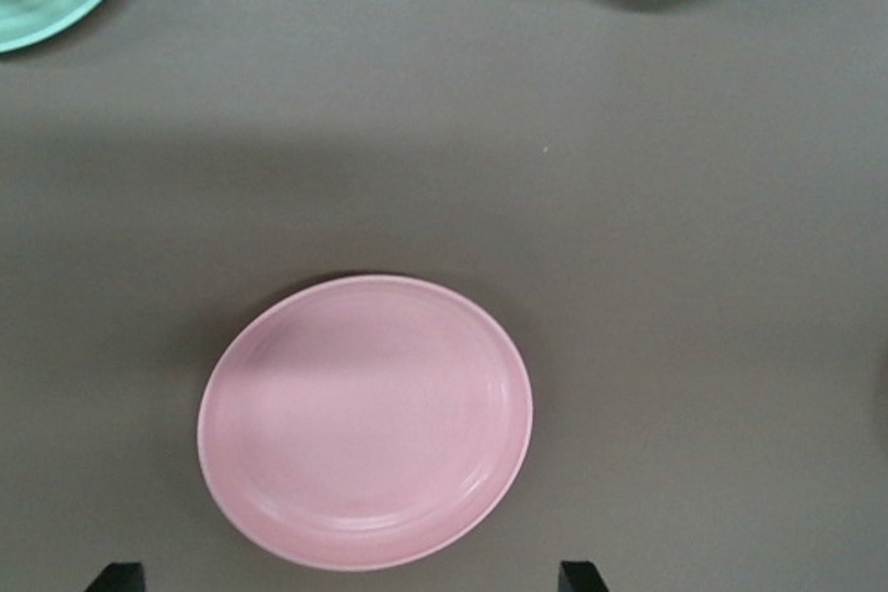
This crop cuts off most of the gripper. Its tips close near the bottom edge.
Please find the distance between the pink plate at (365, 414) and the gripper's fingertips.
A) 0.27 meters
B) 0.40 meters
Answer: A
